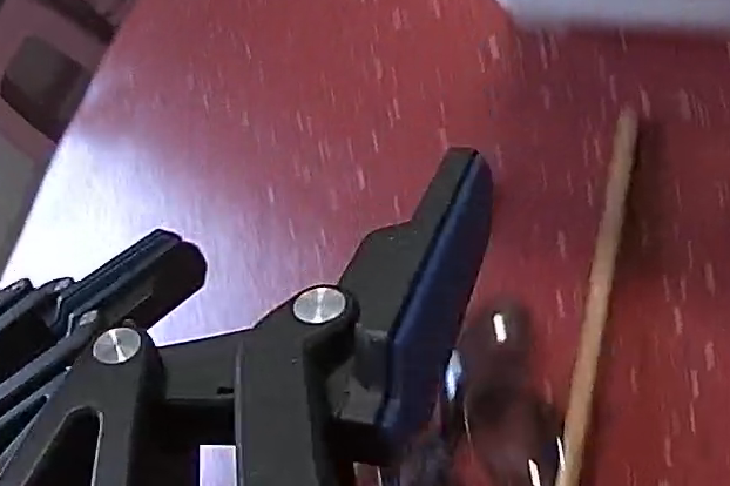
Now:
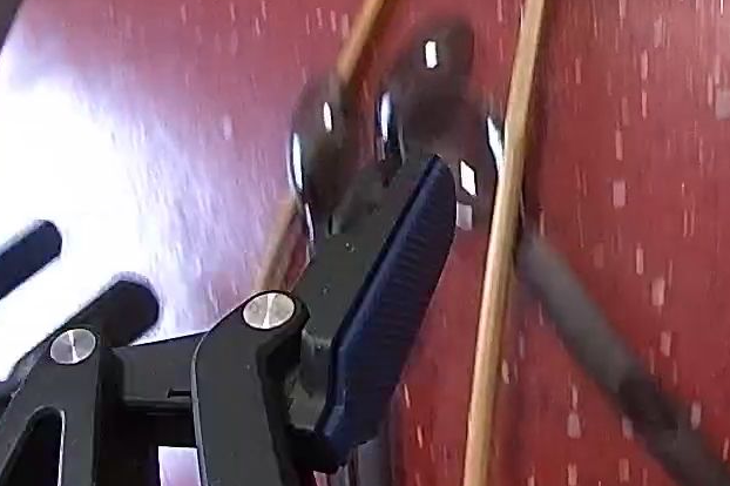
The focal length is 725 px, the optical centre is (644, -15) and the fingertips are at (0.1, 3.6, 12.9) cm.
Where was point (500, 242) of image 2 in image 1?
out of view
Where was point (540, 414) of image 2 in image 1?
out of view
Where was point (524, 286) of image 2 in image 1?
out of view
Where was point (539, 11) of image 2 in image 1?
[599, 323]
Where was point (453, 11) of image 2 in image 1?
[515, 297]
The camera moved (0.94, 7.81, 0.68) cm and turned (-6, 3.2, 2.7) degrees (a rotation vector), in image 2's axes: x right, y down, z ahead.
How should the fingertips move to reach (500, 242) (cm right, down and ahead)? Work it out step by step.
Match in image 1: out of view, so can't triangulate
Depth by eye ≈ 18.1 cm
Right of the camera ≈ -3.8 cm
Down from the camera ≈ 6.8 cm
Offset = (right, down, depth) - fingertips = (-3.8, 6.8, 18.1) - (0.1, 3.6, 12.9) = (-3.9, 3.2, 5.2) cm
Would the fingertips close on that exact spot? no
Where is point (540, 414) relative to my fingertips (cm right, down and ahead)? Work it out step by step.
Match in image 1: out of view, so can't triangulate
Depth by eye ≈ 16.2 cm
Right of the camera ≈ -2.7 cm
Down from the camera ≈ 11.1 cm
Offset = (right, down, depth) - fingertips = (-2.7, 11.1, 16.2) - (0.1, 3.6, 12.9) = (-2.8, 7.5, 3.3) cm
Would the fingertips close on that exact spot? no
